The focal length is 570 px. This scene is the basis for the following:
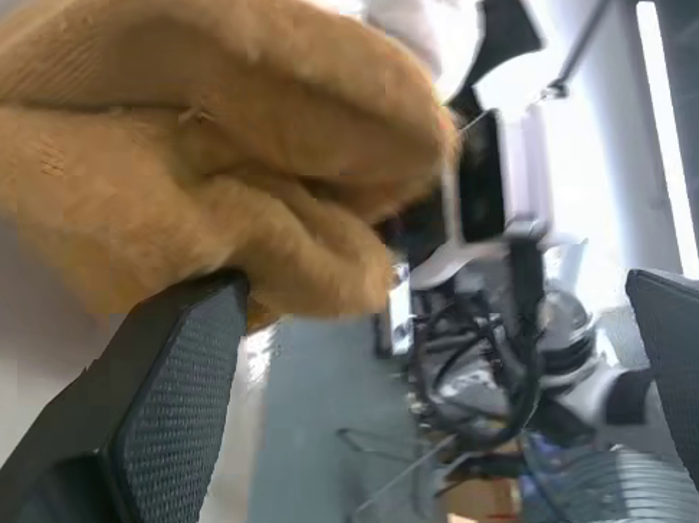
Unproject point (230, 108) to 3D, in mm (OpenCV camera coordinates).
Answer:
(-20, -26, 98)

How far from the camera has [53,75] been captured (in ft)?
0.30

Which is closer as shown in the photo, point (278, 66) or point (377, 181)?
point (278, 66)

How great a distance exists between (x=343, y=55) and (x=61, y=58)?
44 millimetres

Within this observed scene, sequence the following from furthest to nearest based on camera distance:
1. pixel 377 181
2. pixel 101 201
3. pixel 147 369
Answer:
pixel 377 181
pixel 101 201
pixel 147 369

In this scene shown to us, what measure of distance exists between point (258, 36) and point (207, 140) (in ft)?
0.07

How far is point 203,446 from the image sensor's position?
8.0 cm

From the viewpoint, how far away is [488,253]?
0.21 meters

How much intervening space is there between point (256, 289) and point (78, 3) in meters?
0.06

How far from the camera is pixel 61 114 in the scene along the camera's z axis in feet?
0.31

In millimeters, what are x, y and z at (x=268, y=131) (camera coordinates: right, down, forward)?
(-14, -23, 101)

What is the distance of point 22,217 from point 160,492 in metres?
0.05

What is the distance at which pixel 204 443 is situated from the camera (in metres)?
0.08

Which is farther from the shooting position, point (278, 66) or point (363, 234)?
point (363, 234)

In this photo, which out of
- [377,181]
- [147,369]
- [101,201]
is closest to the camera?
[147,369]

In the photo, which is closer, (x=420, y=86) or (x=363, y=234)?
(x=420, y=86)

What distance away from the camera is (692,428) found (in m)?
0.08

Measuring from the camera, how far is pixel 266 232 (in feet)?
0.33

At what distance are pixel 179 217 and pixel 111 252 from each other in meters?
0.01

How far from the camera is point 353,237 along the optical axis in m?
0.11

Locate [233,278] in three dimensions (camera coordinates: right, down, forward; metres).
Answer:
(-0.019, 0.003, 0.096)

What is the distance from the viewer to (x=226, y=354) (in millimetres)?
87

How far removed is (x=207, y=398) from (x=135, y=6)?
58 millimetres
